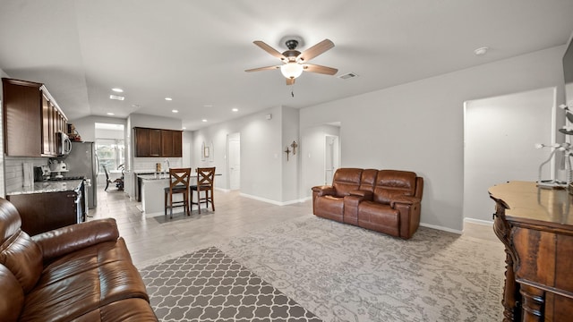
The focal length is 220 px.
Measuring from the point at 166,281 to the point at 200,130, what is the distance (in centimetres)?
876

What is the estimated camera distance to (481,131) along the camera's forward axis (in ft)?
14.1

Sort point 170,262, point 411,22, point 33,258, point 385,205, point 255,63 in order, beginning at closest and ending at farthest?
point 33,258 → point 411,22 → point 170,262 → point 255,63 → point 385,205

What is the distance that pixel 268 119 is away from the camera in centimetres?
627

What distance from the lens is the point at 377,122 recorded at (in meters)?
4.66

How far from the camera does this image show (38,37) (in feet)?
7.47

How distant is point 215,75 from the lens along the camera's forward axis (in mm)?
3660

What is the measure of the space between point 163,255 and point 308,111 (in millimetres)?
4672

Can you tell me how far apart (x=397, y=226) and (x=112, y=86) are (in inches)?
218

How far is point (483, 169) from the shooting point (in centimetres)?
423

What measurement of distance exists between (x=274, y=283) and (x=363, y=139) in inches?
144

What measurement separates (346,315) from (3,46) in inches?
172

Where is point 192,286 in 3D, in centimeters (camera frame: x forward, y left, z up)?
(222, 94, -126)

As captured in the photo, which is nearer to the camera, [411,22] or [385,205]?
[411,22]

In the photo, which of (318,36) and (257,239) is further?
(257,239)

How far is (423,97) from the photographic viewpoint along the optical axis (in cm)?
400

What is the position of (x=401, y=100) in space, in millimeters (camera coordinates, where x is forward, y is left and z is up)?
(4277, -2217, 1164)

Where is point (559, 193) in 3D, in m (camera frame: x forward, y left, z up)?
(1.73, -2.13, -0.26)

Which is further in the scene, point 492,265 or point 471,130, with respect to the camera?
point 471,130

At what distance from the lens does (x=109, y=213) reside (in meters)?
5.09

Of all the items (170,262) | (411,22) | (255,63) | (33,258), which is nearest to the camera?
(33,258)

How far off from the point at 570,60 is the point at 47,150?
689 cm

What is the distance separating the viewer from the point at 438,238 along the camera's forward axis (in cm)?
346
